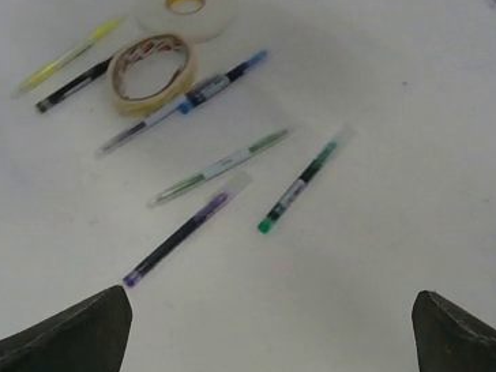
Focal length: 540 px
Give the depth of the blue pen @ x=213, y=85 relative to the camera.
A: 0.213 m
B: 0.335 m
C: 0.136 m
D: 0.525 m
D
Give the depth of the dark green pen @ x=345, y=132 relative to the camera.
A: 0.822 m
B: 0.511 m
B
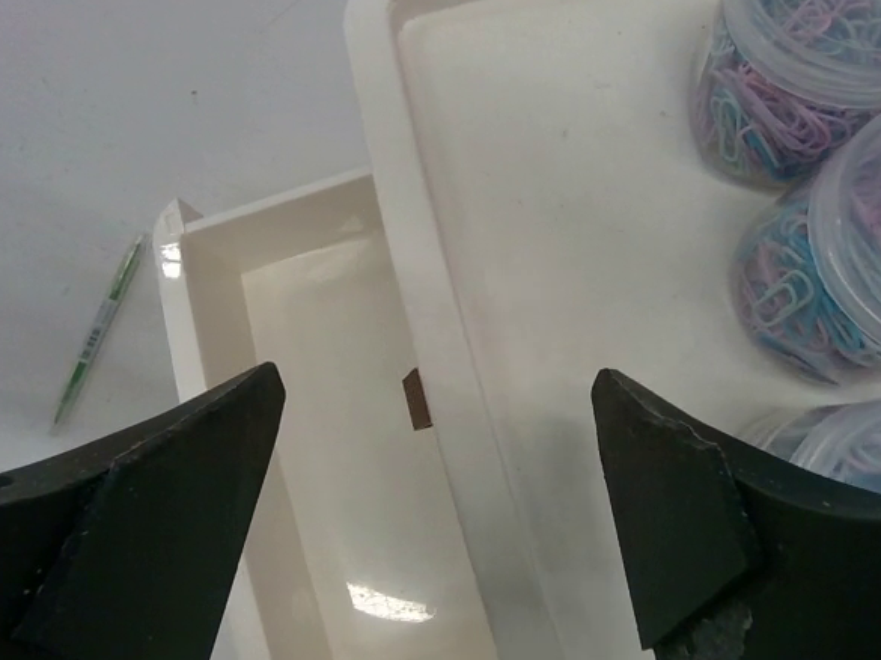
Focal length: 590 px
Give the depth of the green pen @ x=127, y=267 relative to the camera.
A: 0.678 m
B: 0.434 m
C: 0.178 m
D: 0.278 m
B
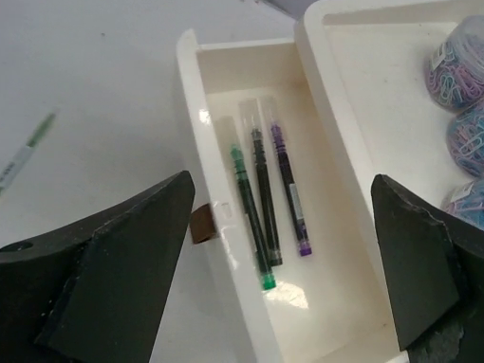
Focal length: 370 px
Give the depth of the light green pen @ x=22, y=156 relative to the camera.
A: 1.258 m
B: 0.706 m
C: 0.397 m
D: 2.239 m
C
